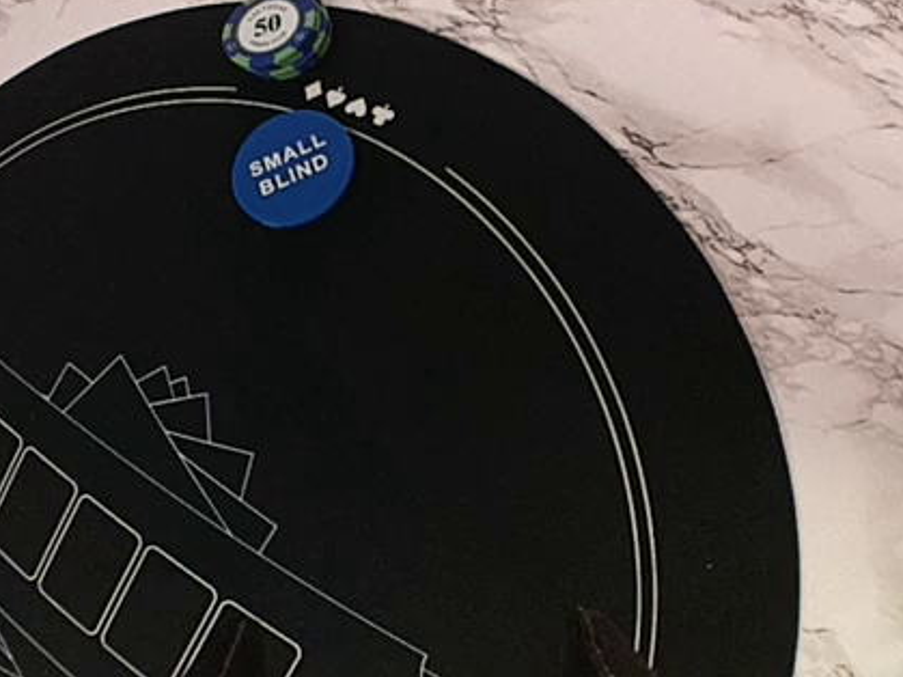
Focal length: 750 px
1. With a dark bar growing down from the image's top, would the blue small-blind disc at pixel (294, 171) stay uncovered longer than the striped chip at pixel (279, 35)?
yes
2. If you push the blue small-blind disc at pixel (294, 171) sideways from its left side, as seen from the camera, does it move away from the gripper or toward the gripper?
toward the gripper
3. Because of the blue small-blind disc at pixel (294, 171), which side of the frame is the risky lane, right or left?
left
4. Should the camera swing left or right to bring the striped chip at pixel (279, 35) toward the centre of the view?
left
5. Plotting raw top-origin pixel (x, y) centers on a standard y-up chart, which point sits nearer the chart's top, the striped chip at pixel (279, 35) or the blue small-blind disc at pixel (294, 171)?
the blue small-blind disc
